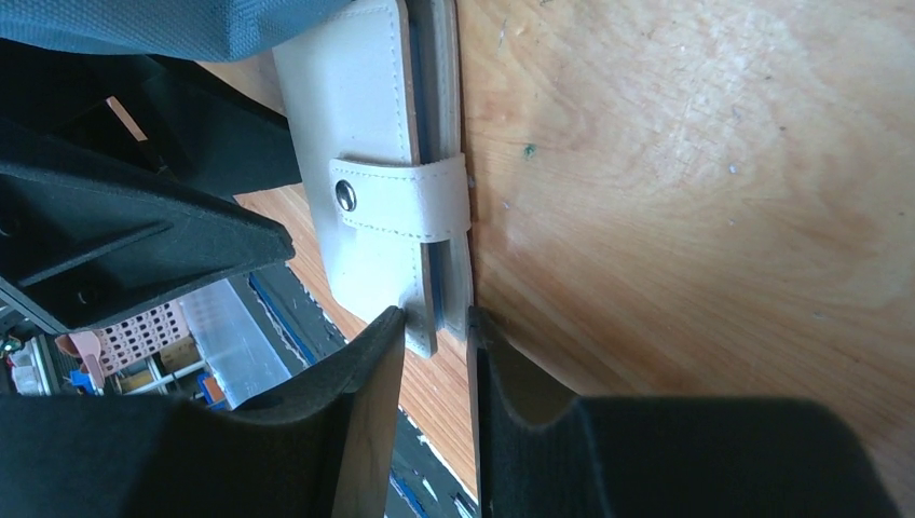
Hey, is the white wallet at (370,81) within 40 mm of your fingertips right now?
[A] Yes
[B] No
B
